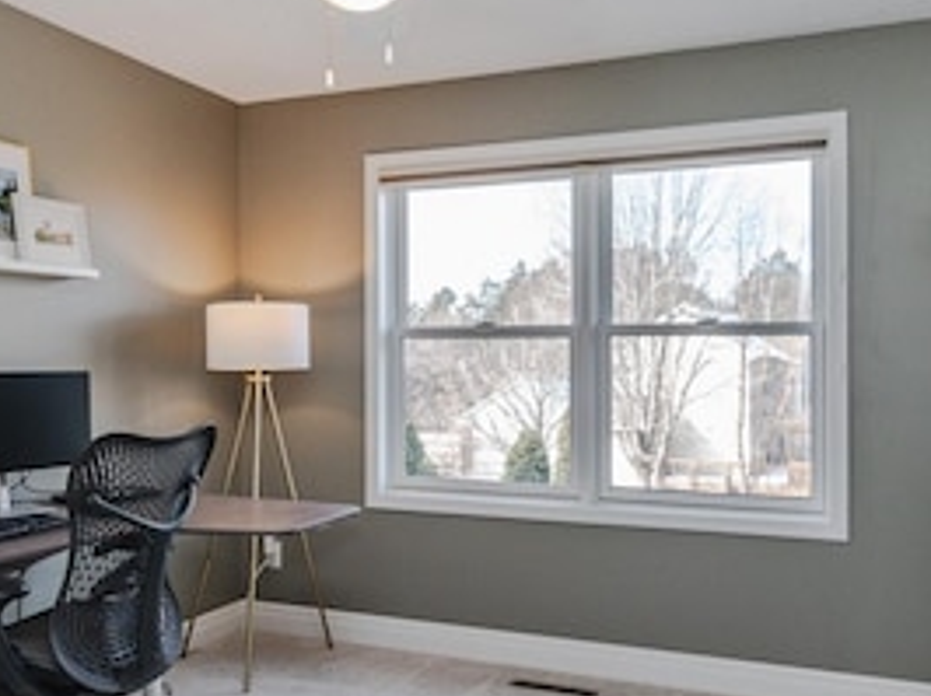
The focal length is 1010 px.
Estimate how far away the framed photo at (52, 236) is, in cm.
370.9
